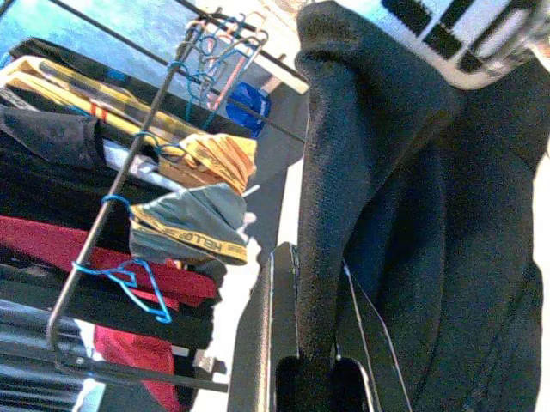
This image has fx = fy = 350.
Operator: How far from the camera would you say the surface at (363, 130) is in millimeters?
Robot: As far as I can tell, the surface at (363, 130) is 82 millimetres from the camera.
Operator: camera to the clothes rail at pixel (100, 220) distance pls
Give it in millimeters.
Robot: The scene depth at the clothes rail at pixel (100, 220) is 713 millimetres.
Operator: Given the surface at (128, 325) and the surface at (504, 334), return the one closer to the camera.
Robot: Comparing how far the surface at (128, 325) and the surface at (504, 334) are from the camera, the nearer is the surface at (504, 334).
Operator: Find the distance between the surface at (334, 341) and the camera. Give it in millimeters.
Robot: As far as I can tell, the surface at (334, 341) is 66 millimetres from the camera.
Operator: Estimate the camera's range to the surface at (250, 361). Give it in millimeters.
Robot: From the viewpoint of this photo, the surface at (250, 361) is 63 millimetres away.
